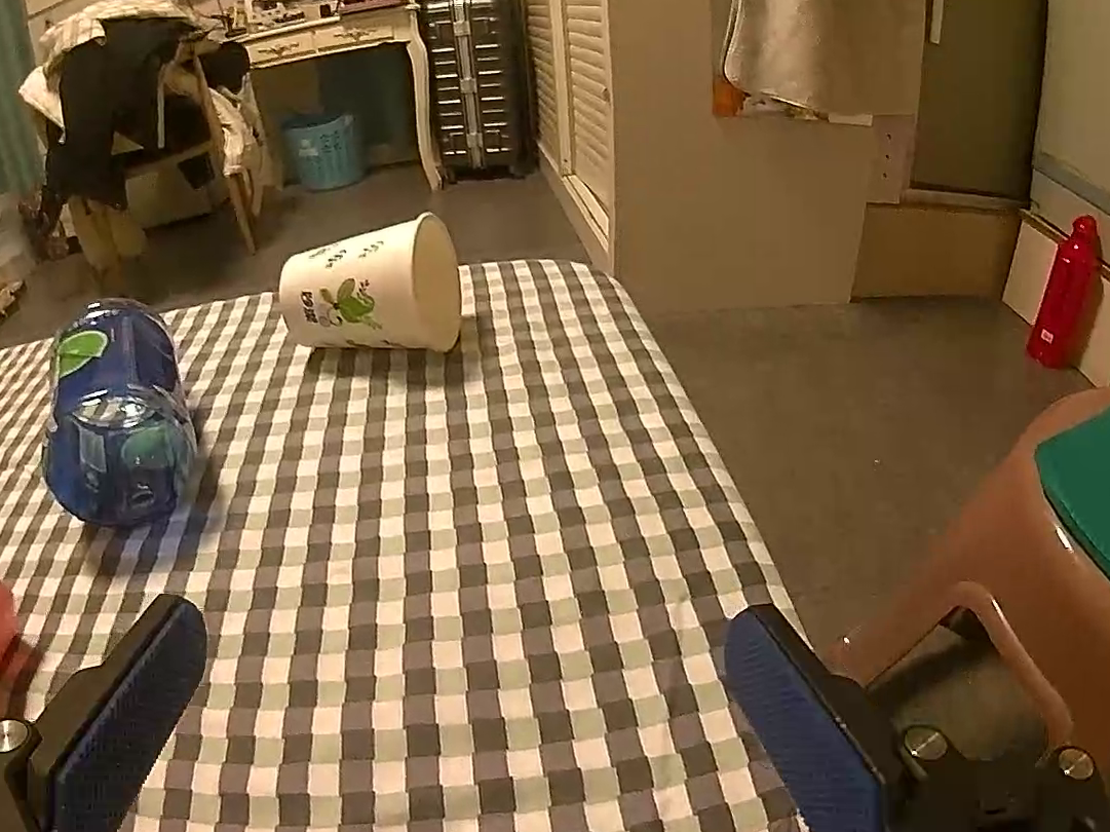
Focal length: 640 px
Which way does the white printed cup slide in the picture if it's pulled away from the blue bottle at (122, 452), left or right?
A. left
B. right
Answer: B
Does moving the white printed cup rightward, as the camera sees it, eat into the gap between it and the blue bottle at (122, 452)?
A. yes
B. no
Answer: B
